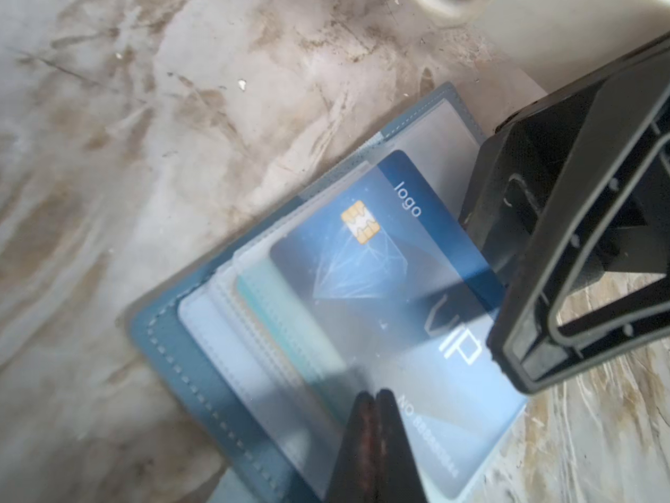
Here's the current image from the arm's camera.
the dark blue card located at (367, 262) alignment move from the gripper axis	left by 0.001 m / up by 0.026 m
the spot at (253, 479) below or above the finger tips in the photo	below
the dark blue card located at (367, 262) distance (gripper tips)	0.039 m
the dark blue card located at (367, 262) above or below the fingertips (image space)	above
